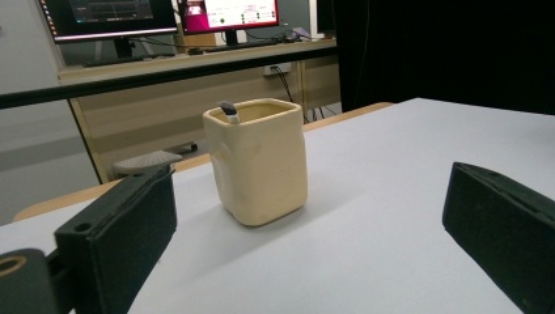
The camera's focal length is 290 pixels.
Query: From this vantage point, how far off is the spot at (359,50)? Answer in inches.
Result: 59.3 in from the camera.
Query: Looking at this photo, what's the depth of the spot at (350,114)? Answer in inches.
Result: Close to 27.7 in.
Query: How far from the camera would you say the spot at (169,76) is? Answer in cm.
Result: Depth: 105.5 cm.
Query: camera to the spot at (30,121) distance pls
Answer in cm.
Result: Looks like 109.4 cm.
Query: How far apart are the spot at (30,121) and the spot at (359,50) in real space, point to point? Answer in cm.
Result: My estimate is 151.3 cm.
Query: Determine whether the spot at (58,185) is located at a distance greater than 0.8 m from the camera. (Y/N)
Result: Y
